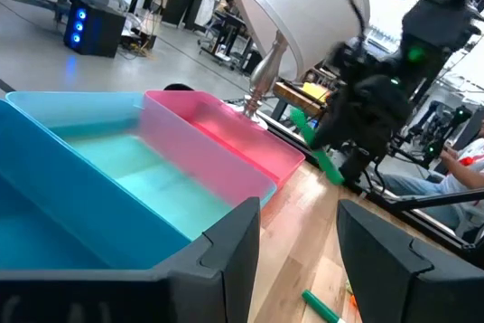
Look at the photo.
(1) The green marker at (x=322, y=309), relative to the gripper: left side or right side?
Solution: right
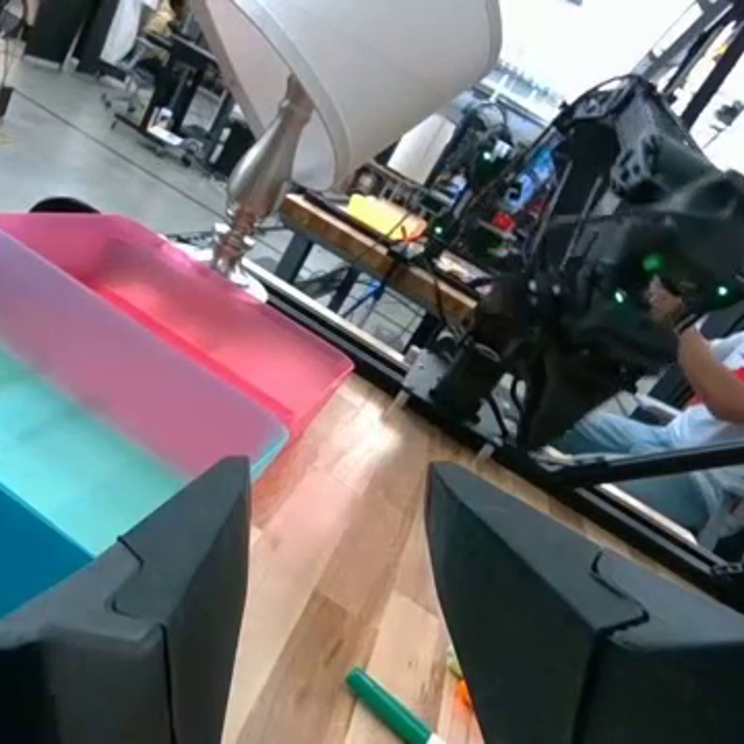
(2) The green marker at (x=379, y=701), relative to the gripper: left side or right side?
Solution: right
